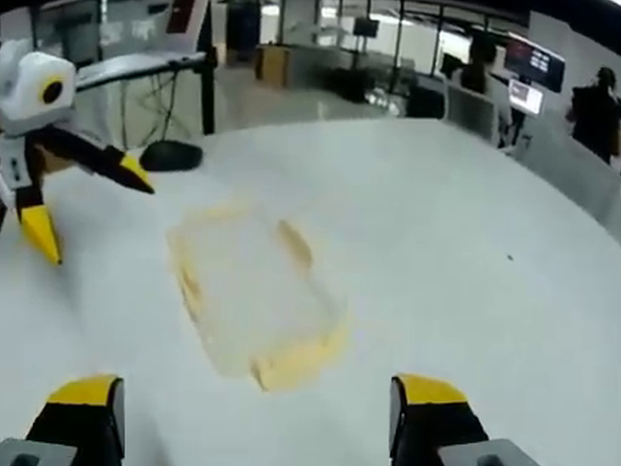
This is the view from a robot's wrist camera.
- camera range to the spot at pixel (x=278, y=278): 26.6 centimeters
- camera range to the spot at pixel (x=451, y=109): 184.4 centimeters
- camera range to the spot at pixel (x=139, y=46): 405.4 centimeters
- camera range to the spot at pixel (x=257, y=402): 17.3 centimeters
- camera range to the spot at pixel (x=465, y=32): 397.7 centimeters
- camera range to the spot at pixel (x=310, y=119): 336.6 centimeters
